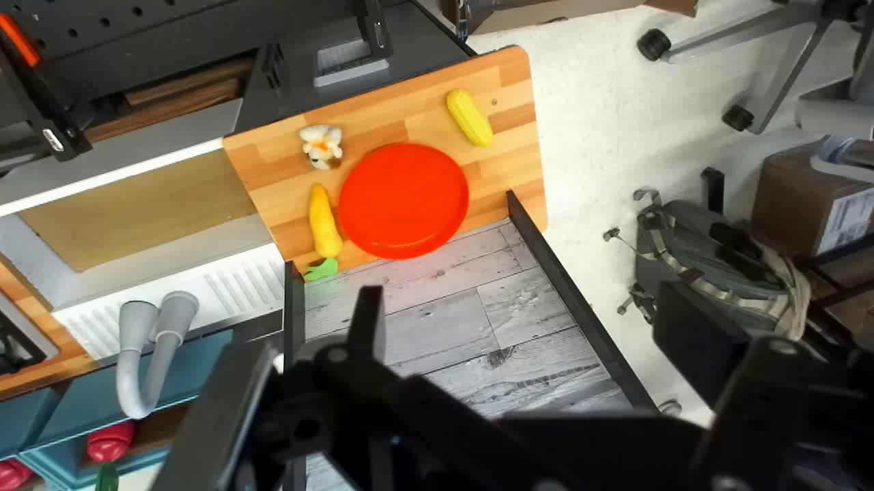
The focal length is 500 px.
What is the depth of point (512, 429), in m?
0.09
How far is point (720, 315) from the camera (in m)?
0.13
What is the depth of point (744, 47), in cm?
124.7
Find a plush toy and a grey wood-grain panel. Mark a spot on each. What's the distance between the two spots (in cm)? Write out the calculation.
Plush toy: pixel (320, 145), depth ≈ 60.9 cm
Grey wood-grain panel: pixel (438, 328), depth ≈ 61.7 cm
Gap in the image plane ≈ 26.6 cm
Depth gap = 61.7 − 60.9 = 0.8 cm
Straight-line distance = √(gap in the image plane² + depth gap²) = √(26.6² + 0.8²) = 26.6 cm
